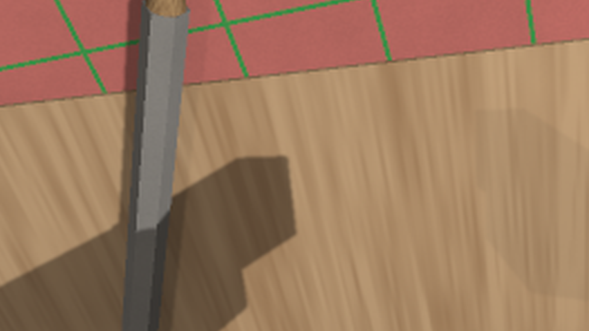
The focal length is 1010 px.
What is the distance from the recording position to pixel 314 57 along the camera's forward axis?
0.212m

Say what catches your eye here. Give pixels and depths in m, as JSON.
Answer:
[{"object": "pencil", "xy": [153, 164], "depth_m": 0.221}]

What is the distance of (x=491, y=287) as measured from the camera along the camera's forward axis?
0.253 m

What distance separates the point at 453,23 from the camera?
0.672ft

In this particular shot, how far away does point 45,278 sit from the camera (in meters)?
0.258
